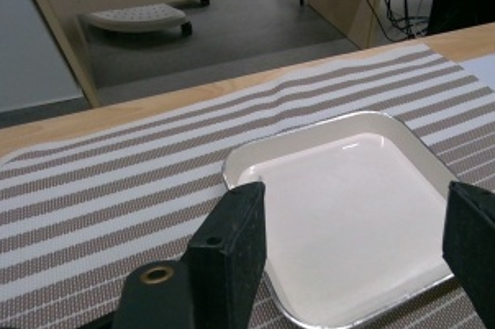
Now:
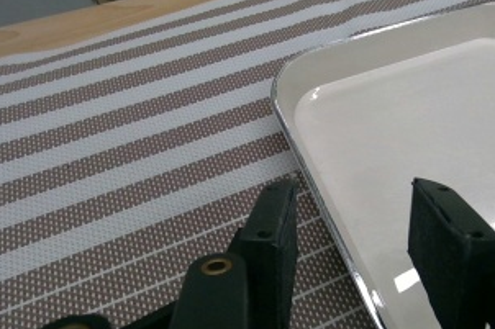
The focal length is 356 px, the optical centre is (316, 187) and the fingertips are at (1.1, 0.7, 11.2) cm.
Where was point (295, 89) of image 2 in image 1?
[238, 167]
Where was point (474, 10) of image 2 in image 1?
[355, 117]
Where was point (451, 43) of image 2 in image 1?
[343, 136]
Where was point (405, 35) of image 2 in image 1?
[311, 132]
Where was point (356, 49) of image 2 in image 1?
[280, 142]
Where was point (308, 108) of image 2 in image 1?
[247, 179]
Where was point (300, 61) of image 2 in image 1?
[242, 149]
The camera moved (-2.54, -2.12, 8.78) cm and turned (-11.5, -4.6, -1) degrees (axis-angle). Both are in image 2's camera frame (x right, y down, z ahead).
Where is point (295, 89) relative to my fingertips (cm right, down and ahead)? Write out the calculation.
Same point in image 1: (238, 167)
Lens distortion: small
Without the rotation = (238, 167) rotated by (11.5, 4.6, 1) degrees = (267, 93)
Shift in x = 267 - 295 = -28 px
Pixels from centre = 267 - 316 = -49 px
Depth = (focal length * move right - pixels from centre * move ahead) / shift = (356 * (-2.54) - (-49) * 8.78) / (-28) = (-904.24 - (-430.22)) / (-28) = -474.02 / (-28) = 16.9 cm
Right of the camera = (x - centre x) * depth / focal length = (295 - 316) * 16.9 / 356 = -1.0 cm
Down from the camera = (y - centre y) * depth / focal length = (89 - 187) * 16.9 / 356 = -4.7 cm
Offset = (right, down, depth) - fingertips = (-1.0, -4.7, 16.9) - (1.1, 0.7, 11.2) = (-2.1, -5.4, 5.7) cm
Between the fingers? no
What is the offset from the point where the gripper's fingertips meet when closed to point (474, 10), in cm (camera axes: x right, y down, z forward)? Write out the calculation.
Same point in image 1: (355, 117)
Lens distortion: small
Without the rotation = (355, 117) rotated by (11.5, 4.6, 1) degrees = (390, 38)
Shift in x = 390 - 474 = -84 px
Pixels from centre = 390 - 316 = 74 px
Depth = (focal length * move right - pixels from centre * move ahead) / shift = (356 * (-2.54) - 74 * 8.78) / (-84) = (-904.24 - 649.72) / (-84) = -1553.96 / (-84) = 18.5 cm
Right of the camera = (x - centre x) * depth / focal length = (474 - 316) * 18.5 / 356 = 8.2 cm
Down from the camera = (y - centre y) * depth / focal length = (10 - 187) * 18.5 / 356 = -9.2 cm
Offset = (right, down, depth) - fingertips = (8.2, -9.2, 18.5) - (1.1, 0.7, 11.2) = (7.1, -9.9, 7.3) cm
Between the fingers? no
